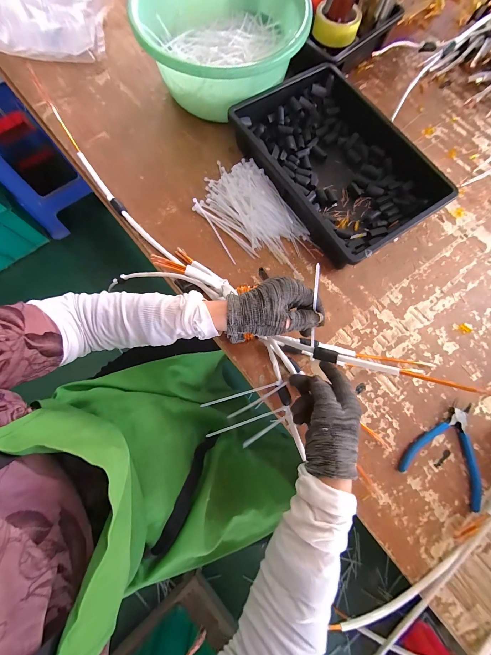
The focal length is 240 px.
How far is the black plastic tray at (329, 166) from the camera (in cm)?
45.1
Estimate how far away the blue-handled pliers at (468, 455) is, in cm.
36.3
